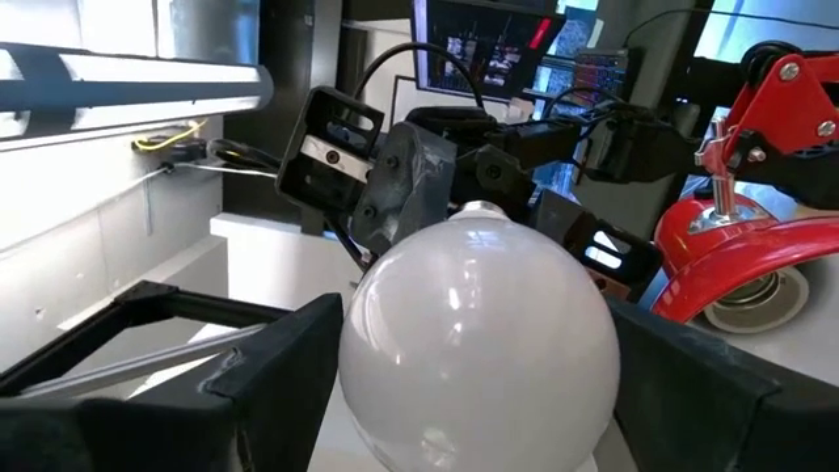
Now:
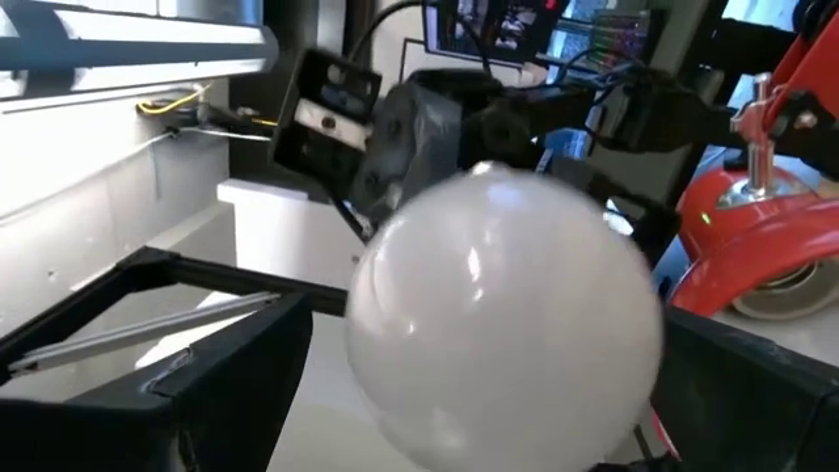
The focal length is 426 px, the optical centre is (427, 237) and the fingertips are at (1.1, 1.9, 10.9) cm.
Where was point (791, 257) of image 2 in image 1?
[749, 271]
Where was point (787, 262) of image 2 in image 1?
[746, 276]
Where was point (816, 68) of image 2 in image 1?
[761, 111]
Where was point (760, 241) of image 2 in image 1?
[724, 259]
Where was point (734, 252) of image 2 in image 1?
[703, 269]
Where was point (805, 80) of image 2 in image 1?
[753, 121]
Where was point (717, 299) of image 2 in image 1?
[688, 309]
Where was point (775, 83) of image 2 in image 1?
[729, 123]
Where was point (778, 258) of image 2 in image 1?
[738, 273]
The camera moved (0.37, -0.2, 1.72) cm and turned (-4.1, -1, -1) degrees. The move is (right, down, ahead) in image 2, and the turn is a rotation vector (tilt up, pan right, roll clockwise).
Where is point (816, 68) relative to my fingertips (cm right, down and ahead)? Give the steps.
Same point in image 1: (761, 111)
Lens distortion: small
With the camera's turn undone = (761, 111) rotated by (4.1, 1, 1) degrees = (784, 81)
Disparity in x = 784 - 816 = -32 px
Pixels from centre = 784 - 427 = 357 px
Depth = (focal length × move right - pixels from centre × move ahead) / disparity = (426 × 0.37 - 357 × 1.72) / (-32) = (157.62 - 614.04) / (-32) = -456.42 / (-32) = 14.3 cm
Right of the camera ≈ 13.2 cm
Down from the camera ≈ -5.7 cm
Offset = (right, down, depth) - fingertips = (13.2, -5.7, 14.3) - (1.1, 1.9, 10.9) = (12.1, -7.6, 3.4) cm
Between the fingers? no
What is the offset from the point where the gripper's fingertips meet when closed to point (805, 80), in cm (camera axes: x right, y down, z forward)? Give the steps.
Same point in image 1: (753, 121)
Lens distortion: small
With the camera's turn undone = (753, 121) rotated by (4.1, 1, 1) degrees = (775, 92)
Disparity in x = 775 - 805 = -30 px
Pixels from centre = 775 - 427 = 348 px
Depth = (focal length × move right - pixels from centre × move ahead) / disparity = (426 × 0.37 - 348 × 1.72) / (-30) = (157.62 - 598.56) / (-30) = -440.94 / (-30) = 14.7 cm
Right of the camera ≈ 13.2 cm
Down from the camera ≈ -5.5 cm
Offset = (right, down, depth) - fingertips = (13.2, -5.5, 14.7) - (1.1, 1.9, 10.9) = (12.1, -7.4, 3.8) cm
Between the fingers? no
